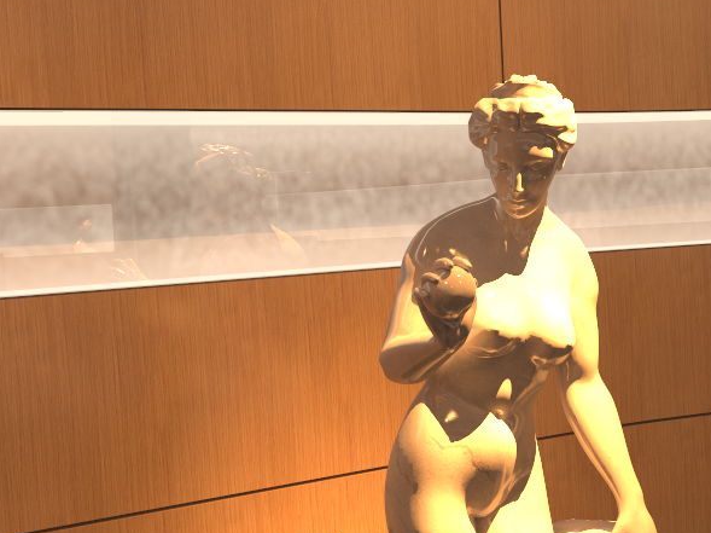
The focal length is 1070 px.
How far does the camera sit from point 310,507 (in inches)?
105

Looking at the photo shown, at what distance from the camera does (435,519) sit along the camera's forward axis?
2135 mm

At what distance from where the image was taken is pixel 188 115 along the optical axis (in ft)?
8.15

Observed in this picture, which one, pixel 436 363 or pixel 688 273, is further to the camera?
pixel 688 273

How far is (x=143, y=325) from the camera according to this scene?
2419 millimetres

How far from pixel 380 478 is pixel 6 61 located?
1379mm

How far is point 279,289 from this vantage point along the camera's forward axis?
2610mm

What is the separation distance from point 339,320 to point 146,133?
681 mm

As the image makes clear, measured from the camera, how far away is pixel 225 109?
8.31 feet

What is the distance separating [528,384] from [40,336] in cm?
104

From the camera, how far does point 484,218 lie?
221 centimetres

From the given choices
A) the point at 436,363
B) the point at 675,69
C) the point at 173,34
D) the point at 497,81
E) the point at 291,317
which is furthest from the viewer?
the point at 675,69

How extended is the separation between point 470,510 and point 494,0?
1449 millimetres

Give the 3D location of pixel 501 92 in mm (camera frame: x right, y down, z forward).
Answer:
(280, -335, 2090)

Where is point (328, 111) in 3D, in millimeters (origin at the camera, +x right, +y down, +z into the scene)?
(-68, -387, 2690)

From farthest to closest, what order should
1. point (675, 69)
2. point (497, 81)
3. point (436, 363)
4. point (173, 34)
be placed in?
point (675, 69)
point (497, 81)
point (173, 34)
point (436, 363)

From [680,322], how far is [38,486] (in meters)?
1.97

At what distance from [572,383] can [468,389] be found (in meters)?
0.26

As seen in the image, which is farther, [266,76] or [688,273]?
[688,273]

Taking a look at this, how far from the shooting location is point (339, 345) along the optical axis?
2.71 m

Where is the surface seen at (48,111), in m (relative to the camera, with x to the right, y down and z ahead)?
(-0.67, -0.34, 2.30)

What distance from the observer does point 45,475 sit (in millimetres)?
2298

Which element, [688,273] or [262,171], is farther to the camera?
[688,273]
